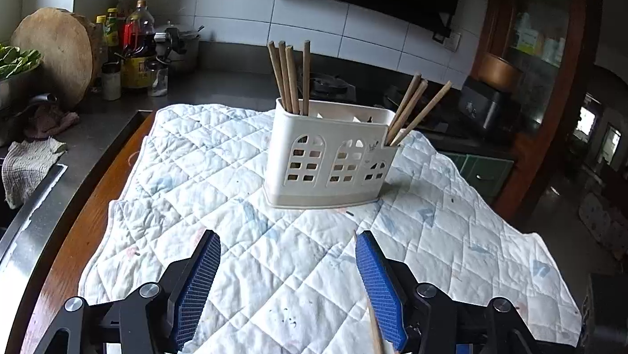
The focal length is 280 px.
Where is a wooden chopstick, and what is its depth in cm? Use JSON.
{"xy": [398, 125], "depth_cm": 33.9}
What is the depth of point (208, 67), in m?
1.087
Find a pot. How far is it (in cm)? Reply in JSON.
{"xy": [498, 73], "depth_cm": 90.8}
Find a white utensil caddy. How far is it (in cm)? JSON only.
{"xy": [328, 157], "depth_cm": 36.2}
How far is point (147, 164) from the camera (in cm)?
42.5
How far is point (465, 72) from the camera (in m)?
1.295
